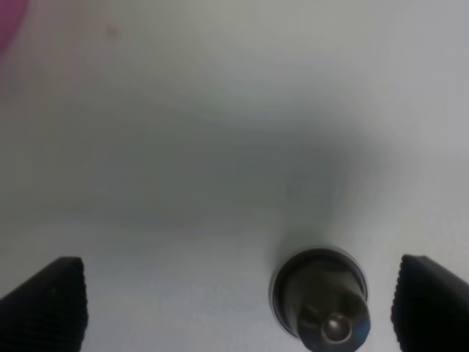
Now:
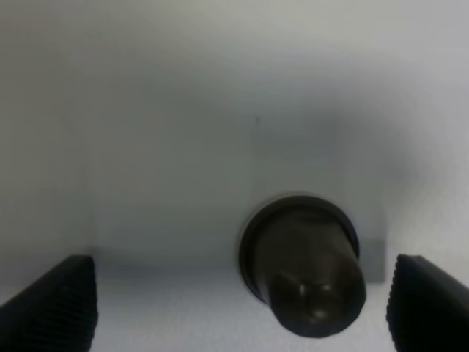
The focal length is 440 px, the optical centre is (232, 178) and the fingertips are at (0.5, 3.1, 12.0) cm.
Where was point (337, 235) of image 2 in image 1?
[349, 279]
